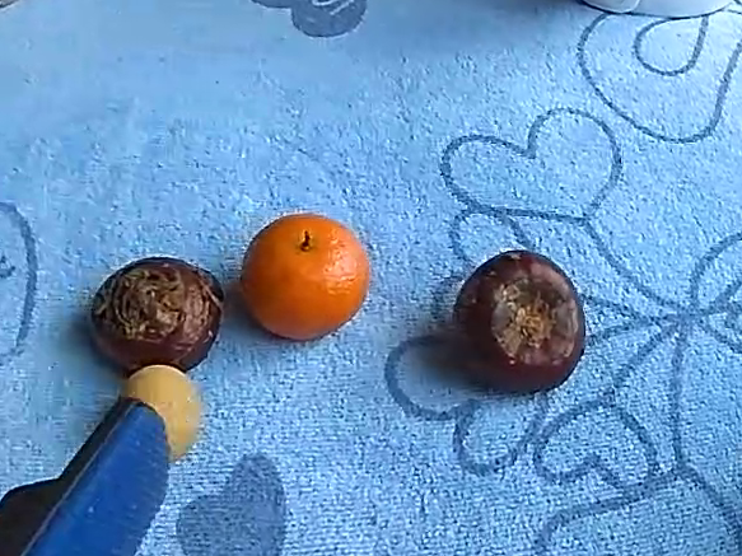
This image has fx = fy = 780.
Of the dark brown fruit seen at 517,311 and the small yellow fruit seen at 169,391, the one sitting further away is the dark brown fruit.
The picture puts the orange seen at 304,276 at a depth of 9 in.
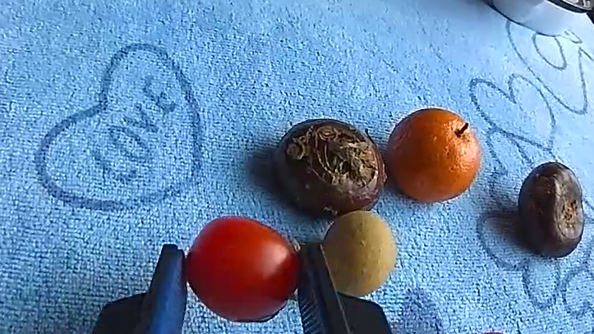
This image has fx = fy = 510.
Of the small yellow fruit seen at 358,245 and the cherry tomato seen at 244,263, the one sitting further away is the small yellow fruit.
